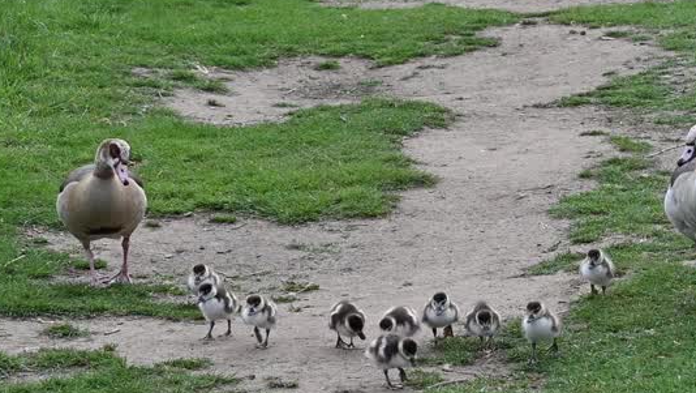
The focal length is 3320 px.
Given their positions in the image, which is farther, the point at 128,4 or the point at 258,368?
the point at 128,4

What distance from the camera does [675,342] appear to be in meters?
17.4

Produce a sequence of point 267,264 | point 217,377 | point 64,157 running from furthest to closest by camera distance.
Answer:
1. point 64,157
2. point 267,264
3. point 217,377

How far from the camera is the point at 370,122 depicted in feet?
92.9

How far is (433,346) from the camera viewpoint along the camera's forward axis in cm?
1827

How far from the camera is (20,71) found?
98.0 ft

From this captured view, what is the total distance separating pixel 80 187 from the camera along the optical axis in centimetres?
2065

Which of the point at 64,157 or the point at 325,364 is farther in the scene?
the point at 64,157

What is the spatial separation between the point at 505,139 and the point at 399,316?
10.2 metres

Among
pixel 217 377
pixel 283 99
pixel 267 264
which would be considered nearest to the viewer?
pixel 217 377

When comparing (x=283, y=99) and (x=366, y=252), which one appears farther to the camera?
(x=283, y=99)

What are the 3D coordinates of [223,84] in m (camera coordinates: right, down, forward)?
(-1.15, -1.04, 30.86)

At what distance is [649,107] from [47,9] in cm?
788

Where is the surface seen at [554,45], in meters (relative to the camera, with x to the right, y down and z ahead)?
(2.08, -1.53, 33.45)

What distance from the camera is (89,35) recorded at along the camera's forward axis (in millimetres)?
32644

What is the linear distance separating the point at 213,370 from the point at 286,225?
5.48 meters

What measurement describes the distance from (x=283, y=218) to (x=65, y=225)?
282 cm

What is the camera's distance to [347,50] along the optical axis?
110 feet

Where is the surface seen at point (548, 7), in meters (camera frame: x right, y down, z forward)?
(2.22, -2.10, 36.77)

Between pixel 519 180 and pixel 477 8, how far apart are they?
40.4 ft

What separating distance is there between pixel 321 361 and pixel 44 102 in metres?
10.6

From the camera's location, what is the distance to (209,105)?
97.1ft

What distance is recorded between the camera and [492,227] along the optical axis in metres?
22.8
